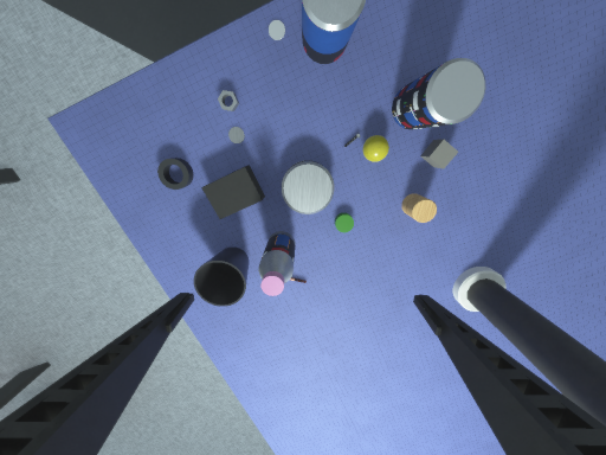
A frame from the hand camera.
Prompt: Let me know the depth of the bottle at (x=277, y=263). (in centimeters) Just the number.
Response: 34.8

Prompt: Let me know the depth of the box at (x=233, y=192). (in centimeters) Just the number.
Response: 39.8

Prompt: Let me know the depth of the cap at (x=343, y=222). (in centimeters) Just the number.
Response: 43.4

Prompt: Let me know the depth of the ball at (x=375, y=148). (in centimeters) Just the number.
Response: 37.3

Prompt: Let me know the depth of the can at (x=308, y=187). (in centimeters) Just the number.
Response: 39.6

